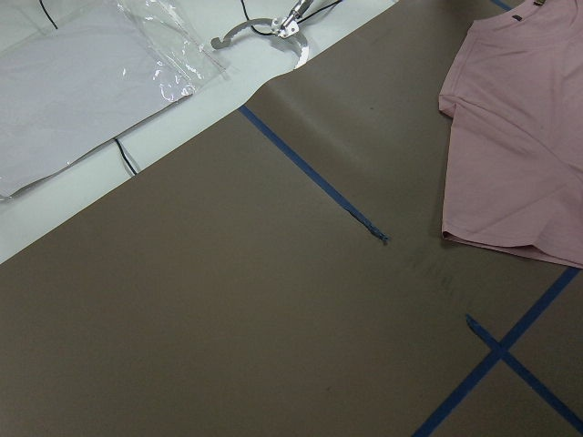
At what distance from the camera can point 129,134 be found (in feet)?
2.166

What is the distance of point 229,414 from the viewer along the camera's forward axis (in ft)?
1.257

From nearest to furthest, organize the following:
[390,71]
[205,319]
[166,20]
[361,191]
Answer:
[205,319]
[361,191]
[390,71]
[166,20]

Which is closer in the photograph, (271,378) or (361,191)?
(271,378)

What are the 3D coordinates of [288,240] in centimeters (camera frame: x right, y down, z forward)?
(-0.4, 2.1, 45.8)

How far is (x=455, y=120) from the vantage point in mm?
523

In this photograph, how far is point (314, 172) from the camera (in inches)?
19.49

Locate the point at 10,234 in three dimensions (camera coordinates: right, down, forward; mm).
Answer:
(-392, 19, 588)

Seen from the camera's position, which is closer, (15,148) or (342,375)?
(342,375)

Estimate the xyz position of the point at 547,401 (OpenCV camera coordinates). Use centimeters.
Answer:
(22.9, 16.1, 37.8)

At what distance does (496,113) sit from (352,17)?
0.365m

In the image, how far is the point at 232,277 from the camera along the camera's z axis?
442mm

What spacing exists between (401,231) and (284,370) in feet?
0.621

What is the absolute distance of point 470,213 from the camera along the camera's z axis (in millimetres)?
465

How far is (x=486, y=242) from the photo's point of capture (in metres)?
0.448

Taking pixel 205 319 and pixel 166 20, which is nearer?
pixel 205 319

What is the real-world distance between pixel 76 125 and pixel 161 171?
0.265 meters

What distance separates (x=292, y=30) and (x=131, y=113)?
306 millimetres

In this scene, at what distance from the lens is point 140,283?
0.442 m

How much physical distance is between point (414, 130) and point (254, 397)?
353 millimetres

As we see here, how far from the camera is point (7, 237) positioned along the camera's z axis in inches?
23.07

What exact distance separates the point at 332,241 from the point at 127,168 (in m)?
0.353

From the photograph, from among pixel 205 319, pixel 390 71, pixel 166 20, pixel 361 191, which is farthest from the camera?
pixel 166 20
